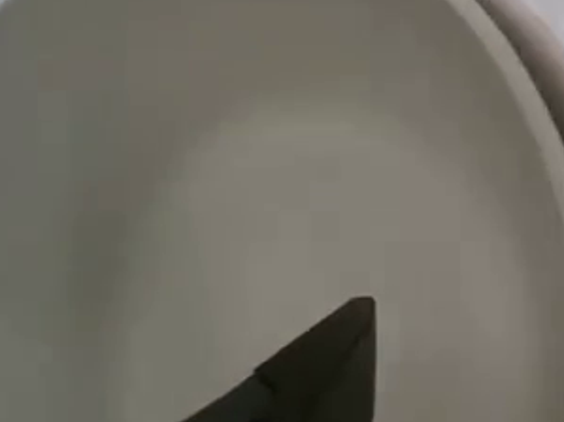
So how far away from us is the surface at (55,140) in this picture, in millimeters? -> 172 millimeters
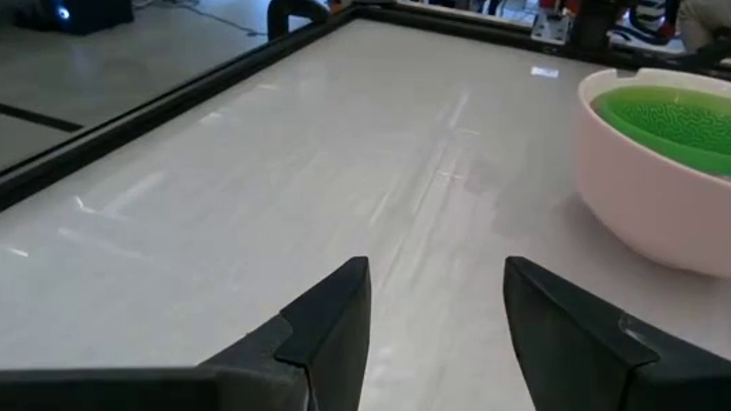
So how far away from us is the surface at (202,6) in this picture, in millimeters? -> 3304 millimeters
